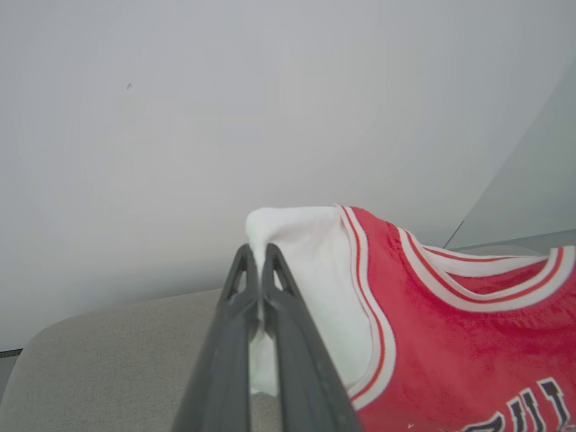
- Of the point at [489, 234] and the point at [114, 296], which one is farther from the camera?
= point at [489, 234]
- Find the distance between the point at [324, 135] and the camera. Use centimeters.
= 47
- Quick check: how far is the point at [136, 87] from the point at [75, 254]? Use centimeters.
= 35
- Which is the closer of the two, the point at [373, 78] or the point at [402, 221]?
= point at [373, 78]
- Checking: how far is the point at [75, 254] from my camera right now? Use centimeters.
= 51
